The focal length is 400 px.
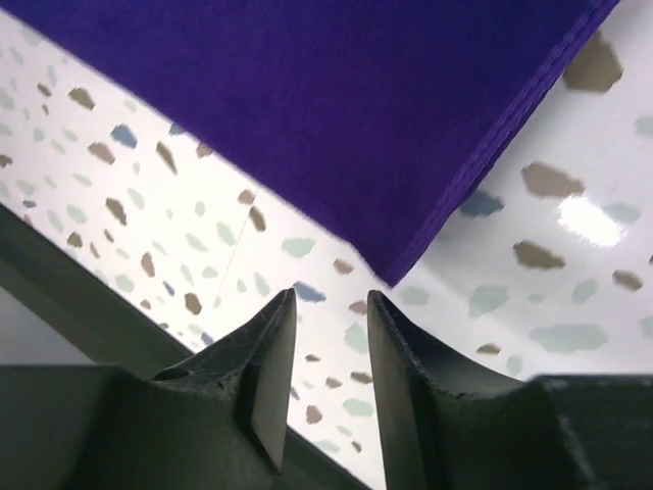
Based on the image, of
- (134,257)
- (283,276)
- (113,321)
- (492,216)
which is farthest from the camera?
(113,321)

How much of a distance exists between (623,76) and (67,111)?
271mm

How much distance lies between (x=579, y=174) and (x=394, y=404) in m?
0.107

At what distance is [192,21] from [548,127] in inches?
5.76

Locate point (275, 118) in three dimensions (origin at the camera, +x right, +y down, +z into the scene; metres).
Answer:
(-0.024, -0.054, 0.165)

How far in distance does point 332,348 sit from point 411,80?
153 mm

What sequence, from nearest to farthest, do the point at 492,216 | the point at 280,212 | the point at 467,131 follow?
the point at 467,131, the point at 492,216, the point at 280,212

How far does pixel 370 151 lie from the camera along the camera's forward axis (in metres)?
0.152

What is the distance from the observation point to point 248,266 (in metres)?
0.230

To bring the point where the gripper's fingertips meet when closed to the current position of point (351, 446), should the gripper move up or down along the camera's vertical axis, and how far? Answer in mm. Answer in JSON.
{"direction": "down", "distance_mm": 115}

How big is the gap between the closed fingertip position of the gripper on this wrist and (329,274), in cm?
5.7

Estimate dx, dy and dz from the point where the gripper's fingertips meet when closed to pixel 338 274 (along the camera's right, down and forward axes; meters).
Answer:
(0.003, -0.006, 0.055)

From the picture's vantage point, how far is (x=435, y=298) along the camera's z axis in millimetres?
186

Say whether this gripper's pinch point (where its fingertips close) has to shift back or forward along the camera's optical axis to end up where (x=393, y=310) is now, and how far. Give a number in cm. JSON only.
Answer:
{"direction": "back", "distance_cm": 3.1}

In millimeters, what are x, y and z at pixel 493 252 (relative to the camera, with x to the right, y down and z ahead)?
(65, 1, 164)

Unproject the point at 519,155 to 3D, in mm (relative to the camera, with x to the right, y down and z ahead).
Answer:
(66, -34, 142)

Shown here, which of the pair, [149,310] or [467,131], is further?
[149,310]

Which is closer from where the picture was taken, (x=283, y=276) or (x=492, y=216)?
(x=492, y=216)

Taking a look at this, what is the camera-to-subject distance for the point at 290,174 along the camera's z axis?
0.175 meters

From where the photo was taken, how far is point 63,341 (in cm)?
38.7

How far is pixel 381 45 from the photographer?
13.5 centimetres

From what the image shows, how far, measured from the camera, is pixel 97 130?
229 millimetres

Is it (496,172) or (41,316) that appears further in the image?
(41,316)

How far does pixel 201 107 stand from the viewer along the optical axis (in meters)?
0.184

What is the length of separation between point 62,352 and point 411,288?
1.276ft

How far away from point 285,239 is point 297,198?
3.4 centimetres

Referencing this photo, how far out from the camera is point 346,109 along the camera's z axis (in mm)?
149
